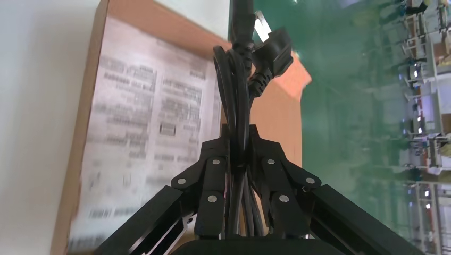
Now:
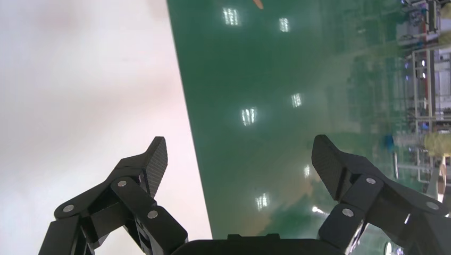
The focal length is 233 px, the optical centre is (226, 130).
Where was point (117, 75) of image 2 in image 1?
out of view
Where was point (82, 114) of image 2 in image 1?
out of view
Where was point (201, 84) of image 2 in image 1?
out of view
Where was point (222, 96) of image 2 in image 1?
out of view
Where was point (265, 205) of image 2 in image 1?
out of view
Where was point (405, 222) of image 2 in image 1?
on the gripper
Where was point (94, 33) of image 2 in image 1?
out of view
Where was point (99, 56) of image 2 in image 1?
out of view
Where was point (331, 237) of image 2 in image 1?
on the gripper
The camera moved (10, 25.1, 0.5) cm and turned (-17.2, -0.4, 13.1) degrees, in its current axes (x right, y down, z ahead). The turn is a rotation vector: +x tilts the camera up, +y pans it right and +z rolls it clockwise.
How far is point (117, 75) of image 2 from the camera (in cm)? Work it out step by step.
In image 1: out of view, so can't triangulate
Estimated depth: about 27.8 cm
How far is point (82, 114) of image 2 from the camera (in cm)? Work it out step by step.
In image 1: out of view, so can't triangulate
Estimated depth: about 25.1 cm
